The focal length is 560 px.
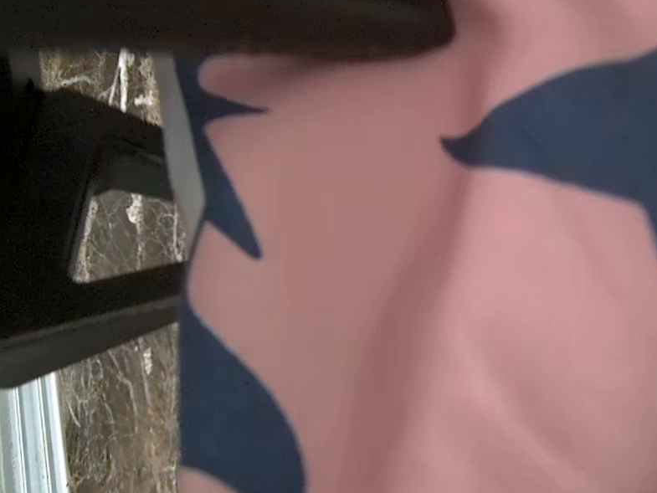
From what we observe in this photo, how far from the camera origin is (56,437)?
0.859 ft

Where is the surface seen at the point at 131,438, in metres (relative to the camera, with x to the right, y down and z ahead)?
(-0.073, 0.067, 0.214)

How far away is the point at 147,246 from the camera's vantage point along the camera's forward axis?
214 millimetres

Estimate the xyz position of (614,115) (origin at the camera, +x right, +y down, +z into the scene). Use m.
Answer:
(0.031, -0.013, 0.059)

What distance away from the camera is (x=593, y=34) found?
0.063m

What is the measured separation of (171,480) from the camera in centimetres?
19.3

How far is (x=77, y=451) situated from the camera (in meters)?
0.246

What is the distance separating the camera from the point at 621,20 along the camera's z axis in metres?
0.062

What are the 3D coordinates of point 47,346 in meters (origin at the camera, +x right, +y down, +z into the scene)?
(-0.051, 0.017, 0.106)

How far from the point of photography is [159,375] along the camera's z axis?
203 millimetres

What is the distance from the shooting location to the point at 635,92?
5.9cm

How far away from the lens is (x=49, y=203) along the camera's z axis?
117 mm
